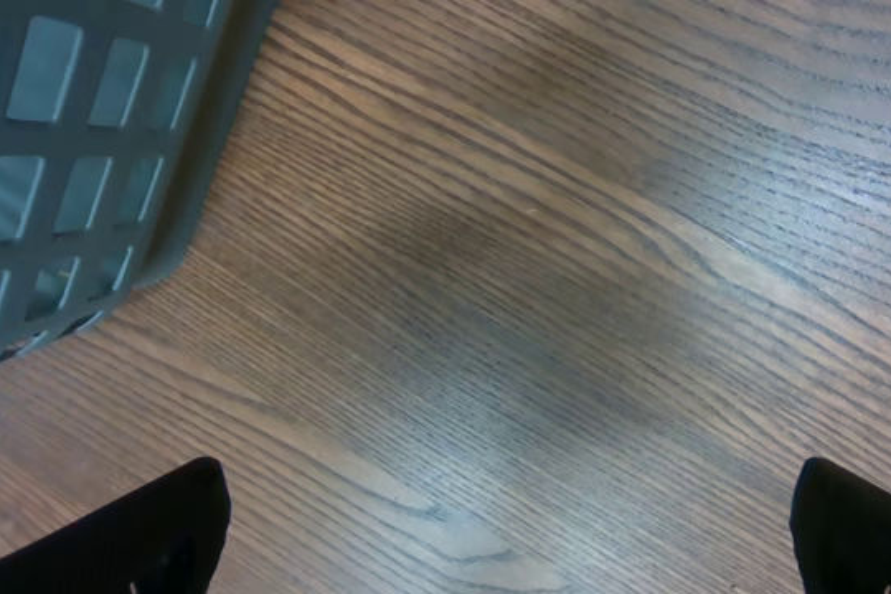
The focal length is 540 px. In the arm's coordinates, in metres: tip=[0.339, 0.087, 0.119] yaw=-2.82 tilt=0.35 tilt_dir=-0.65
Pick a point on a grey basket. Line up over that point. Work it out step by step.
Grey basket: pixel (65, 80)
Going straight down, the gripper lands at: (563, 331)
Offset right in the picture ≈ -0.122 m
Offset up in the picture ≈ 0.081 m
Picture right, in the arm's axes = (cos(yaw), sin(yaw)) = (cos(-2.82), sin(-2.82)) = (-0.949, -0.316)
Picture up, in the arm's axes = (-sin(yaw), cos(yaw)) = (0.316, -0.949)
Move = offset right × picture right + offset up × picture up = -0.122 × (-0.949, -0.316) + 0.081 × (0.316, -0.949) = (0.141, -0.038) m
Goal = tip + move = (0.339, 0.087) + (0.141, -0.038) = (0.480, 0.049) m
Length of the move = √(0.141² + (-0.038)²) = 0.146 m
Already lined up (within 0.02 m)? 0.146 ≥ 0.02, so no
